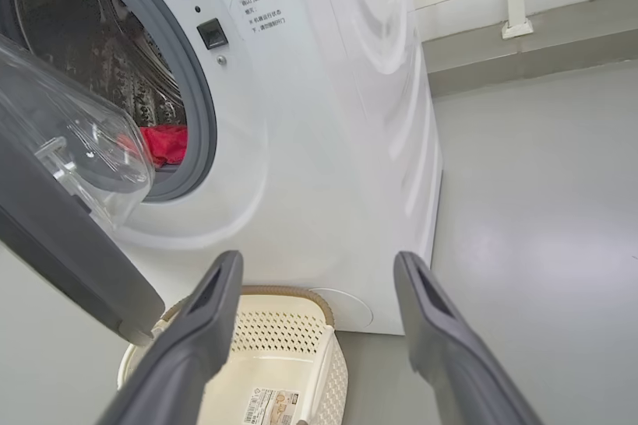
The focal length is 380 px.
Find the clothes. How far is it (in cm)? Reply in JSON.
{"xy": [164, 143], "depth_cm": 54.1}
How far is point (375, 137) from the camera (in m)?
0.402
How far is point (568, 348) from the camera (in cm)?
47.8
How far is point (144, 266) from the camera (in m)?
0.634
